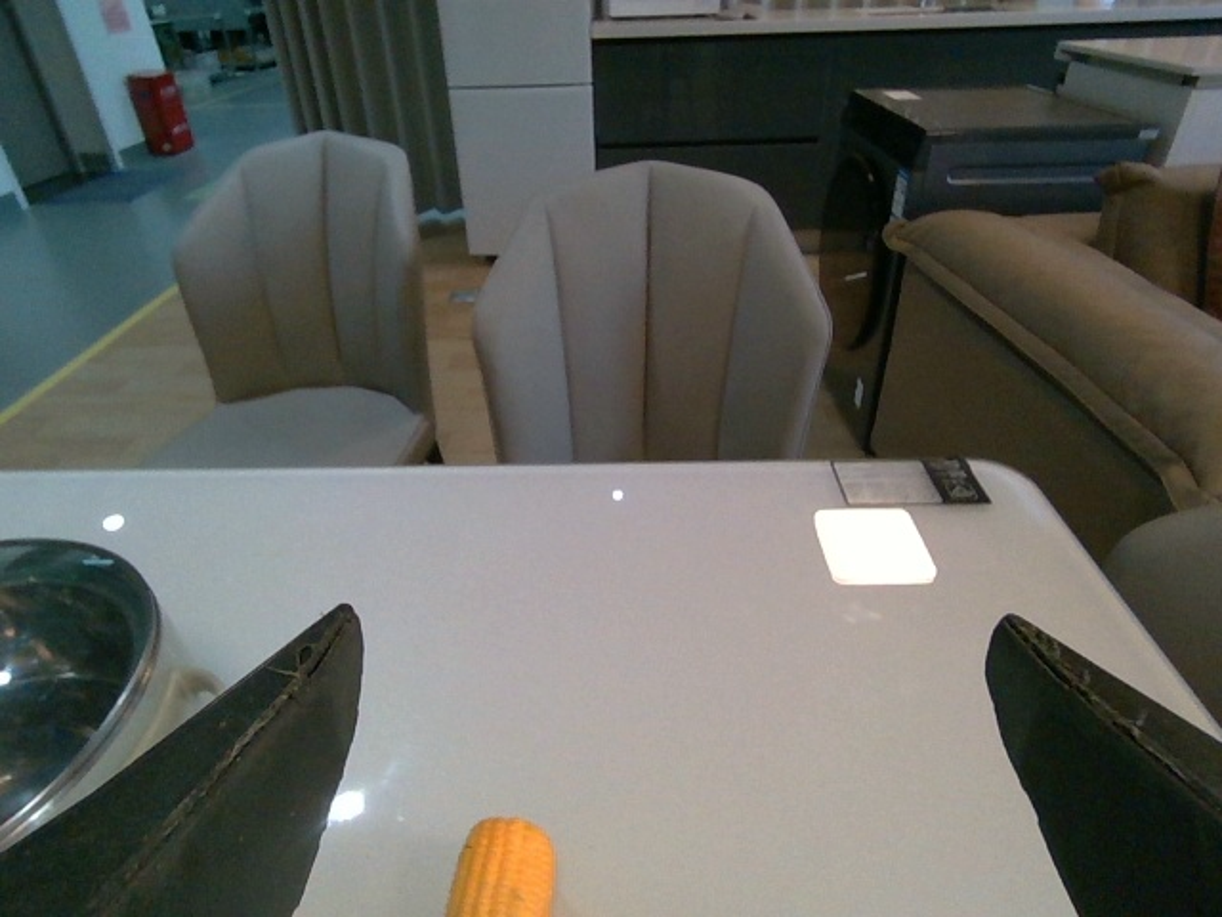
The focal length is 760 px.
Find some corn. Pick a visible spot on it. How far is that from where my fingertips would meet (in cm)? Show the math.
Where the fingertips would meet: pixel (671, 638), depth ~ 10.0 cm
Corn: pixel (506, 864), depth ~ 37.2 cm
Ahead = object depth - fingertip depth = 37.2 - 10.0 = 27.2 cm
Right of the fingertips ~ -5.9 cm
Down from the fingertips ~ 17.3 cm
Total distance = sqrt(ahead**2 + right**2 + down**2) = sqrt(27.2**2 + (-5.9)**2 + 17.3**2) = 32.8 cm
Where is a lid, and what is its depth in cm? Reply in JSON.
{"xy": [79, 610], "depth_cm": 43.5}
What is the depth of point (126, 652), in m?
0.415
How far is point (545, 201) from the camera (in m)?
1.014
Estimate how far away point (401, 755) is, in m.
0.500
